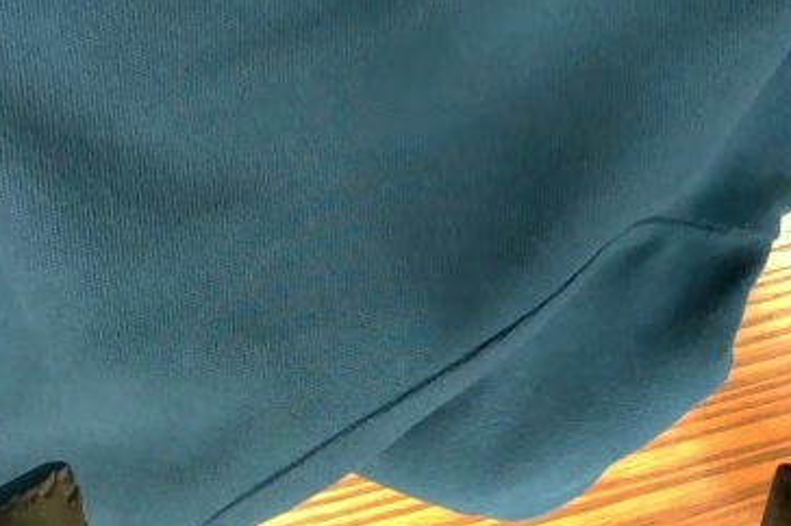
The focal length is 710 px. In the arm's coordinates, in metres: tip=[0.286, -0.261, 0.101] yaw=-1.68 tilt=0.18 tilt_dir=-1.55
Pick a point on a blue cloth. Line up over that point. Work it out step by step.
Blue cloth: pixel (277, 164)
Going straight down, the gripper lands at: (355, 212)
Gap right in the image ≈ -0.020 m
Gap up in the image ≈ 0.015 m
Image right, in the arm's axes = (cos(yaw), sin(yaw)) = (cos(-1.68), sin(-1.68)) = (-0.109, -0.994)
Image up, in the arm's axes = (-sin(yaw), cos(yaw)) = (0.994, -0.109)
Move = gap right * image right + gap up * image up = -0.020 * (-0.109, -0.994) + 0.015 * (0.994, -0.109) = (0.017, 0.018) m
Target = tip + move = (0.286, -0.261) + (0.017, 0.018) = (0.303, -0.243) m
Length of the move = sqrt(0.017^2 + 0.018^2) = 0.025 m
Lined up before the move (within 0.02 m)? 0.025 >= 0.02, so no
